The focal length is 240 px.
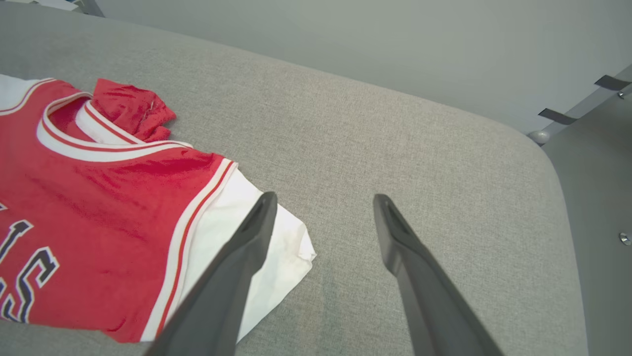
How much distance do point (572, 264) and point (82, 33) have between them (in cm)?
70.4

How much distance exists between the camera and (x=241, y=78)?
0.320 meters

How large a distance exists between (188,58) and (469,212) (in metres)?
0.401

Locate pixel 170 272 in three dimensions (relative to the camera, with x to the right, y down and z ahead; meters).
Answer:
(-0.116, 0.077, 0.193)

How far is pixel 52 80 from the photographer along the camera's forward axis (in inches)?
10.12

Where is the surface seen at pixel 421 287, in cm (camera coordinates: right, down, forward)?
(3.0, 3.1, 6.7)

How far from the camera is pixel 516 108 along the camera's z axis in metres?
0.465

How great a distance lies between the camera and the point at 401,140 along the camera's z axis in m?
0.293

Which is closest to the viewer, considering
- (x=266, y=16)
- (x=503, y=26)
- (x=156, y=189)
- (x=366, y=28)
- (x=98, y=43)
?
(x=156, y=189)

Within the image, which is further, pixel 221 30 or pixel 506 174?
pixel 221 30

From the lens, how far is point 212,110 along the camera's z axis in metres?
0.284

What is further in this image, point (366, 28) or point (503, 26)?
point (366, 28)

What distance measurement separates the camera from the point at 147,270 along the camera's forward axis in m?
0.190

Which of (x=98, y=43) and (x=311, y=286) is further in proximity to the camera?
(x=98, y=43)

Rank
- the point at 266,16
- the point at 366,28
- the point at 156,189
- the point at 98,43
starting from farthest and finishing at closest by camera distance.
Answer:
the point at 266,16 > the point at 366,28 > the point at 98,43 > the point at 156,189

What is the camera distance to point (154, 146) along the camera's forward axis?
0.740 feet

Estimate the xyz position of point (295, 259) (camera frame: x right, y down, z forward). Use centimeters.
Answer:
(-1.7, 7.3, 21.6)

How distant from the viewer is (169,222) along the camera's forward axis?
205 mm

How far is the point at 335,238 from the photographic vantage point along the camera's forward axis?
227 millimetres

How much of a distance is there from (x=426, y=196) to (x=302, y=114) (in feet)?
0.559

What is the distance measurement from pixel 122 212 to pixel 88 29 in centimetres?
33.8

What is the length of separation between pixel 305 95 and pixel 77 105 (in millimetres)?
247

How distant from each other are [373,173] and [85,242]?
26.5 centimetres
